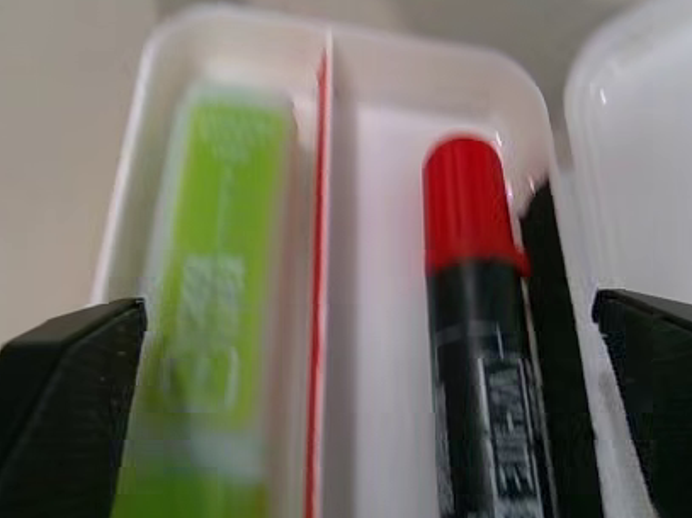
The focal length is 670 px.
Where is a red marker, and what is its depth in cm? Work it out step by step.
Location: (480, 311)
Opposite edges: (438, 415), (541, 408)
Size in the image = sqrt((541 - 438)^2 + (415 - 408)^2) = 103 px
True size ≈ 1.7 cm
Depth = focal length * true size / size in the image = 670 * 1.7 / 103 = 11.1 cm
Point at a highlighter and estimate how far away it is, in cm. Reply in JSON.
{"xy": [206, 430], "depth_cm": 10.2}
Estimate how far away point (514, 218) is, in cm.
13.8
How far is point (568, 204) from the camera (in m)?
0.137
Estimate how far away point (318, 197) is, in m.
0.137
